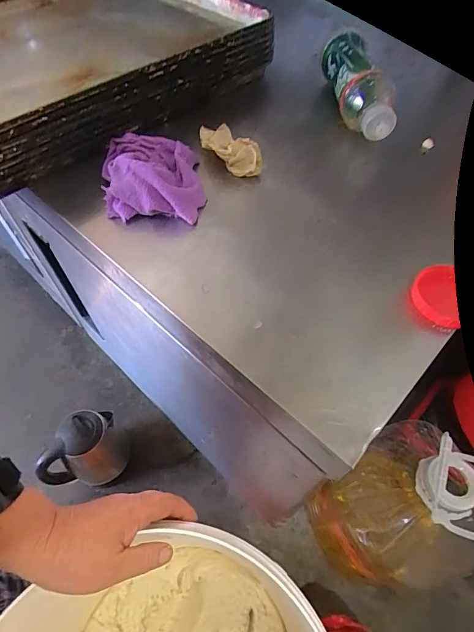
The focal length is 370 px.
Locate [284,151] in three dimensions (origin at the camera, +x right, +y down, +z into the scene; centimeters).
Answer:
(6.9, -23.8, 53.8)

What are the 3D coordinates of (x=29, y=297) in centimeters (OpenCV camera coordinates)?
(-78.7, -7.1, 140.4)

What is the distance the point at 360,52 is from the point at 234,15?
288 millimetres

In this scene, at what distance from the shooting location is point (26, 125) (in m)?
0.414

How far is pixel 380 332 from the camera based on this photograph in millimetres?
901

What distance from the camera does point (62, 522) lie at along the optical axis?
0.929 feet

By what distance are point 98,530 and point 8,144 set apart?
1.328ft

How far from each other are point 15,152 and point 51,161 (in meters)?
0.048

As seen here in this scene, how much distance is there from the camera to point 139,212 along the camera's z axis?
1.400ft

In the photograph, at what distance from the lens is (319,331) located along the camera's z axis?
92.3 cm

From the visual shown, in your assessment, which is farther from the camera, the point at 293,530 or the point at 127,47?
the point at 293,530

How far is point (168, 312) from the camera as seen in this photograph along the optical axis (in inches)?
14.55

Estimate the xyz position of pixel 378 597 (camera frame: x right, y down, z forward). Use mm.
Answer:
(325, 649, 856)

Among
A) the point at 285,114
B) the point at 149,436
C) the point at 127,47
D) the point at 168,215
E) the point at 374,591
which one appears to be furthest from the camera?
the point at 149,436

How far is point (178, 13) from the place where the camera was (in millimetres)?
676

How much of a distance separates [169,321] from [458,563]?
64.1 centimetres

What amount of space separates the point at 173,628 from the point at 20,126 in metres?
0.619

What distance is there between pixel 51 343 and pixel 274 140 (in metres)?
1.101

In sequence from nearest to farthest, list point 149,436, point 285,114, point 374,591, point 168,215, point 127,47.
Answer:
point 168,215 < point 285,114 < point 127,47 < point 374,591 < point 149,436

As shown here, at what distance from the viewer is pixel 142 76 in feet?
1.577

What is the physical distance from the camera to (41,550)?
0.268m

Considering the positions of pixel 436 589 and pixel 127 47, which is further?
pixel 436 589
